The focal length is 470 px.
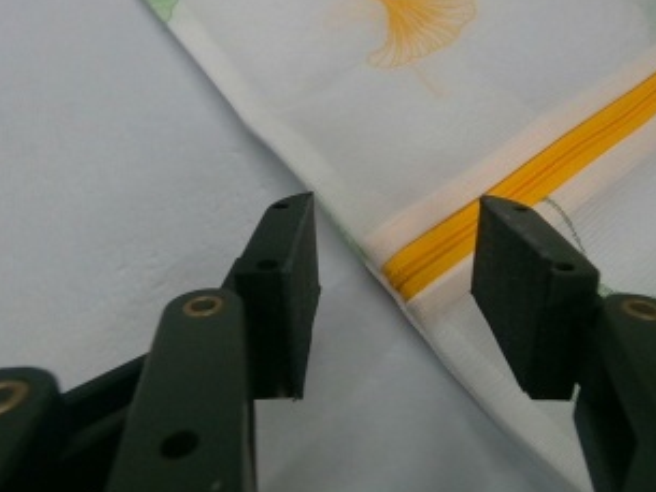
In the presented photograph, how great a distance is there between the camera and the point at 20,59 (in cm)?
17.3

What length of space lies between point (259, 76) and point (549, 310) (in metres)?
0.13

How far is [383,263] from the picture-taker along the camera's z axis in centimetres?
13.2

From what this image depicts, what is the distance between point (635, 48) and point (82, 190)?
0.667 feet

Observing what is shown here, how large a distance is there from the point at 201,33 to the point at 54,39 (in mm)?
53

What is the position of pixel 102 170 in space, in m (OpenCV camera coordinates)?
(-0.071, -0.024, 0.153)

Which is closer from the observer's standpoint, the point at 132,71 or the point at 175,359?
the point at 175,359

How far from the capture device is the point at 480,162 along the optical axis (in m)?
0.15

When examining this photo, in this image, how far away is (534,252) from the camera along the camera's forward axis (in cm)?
7.8

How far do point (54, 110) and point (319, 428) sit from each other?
13.5 cm

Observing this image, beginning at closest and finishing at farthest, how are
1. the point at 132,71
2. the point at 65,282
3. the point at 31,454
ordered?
the point at 31,454 < the point at 65,282 < the point at 132,71

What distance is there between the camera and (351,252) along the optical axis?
13.9 cm

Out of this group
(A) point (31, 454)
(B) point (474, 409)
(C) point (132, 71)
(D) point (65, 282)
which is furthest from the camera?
(C) point (132, 71)

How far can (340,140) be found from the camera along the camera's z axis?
0.514ft

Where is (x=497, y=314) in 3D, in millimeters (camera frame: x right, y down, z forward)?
(34, 14, 91)

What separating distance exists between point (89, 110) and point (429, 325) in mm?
132

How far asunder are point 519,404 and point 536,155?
8.4 centimetres

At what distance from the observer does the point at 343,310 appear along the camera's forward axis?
134 mm

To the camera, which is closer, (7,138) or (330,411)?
(330,411)

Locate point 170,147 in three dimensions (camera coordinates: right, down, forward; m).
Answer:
(-0.050, -0.032, 0.155)

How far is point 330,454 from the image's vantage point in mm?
118

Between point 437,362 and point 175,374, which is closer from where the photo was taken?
point 175,374

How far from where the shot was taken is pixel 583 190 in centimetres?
14.1
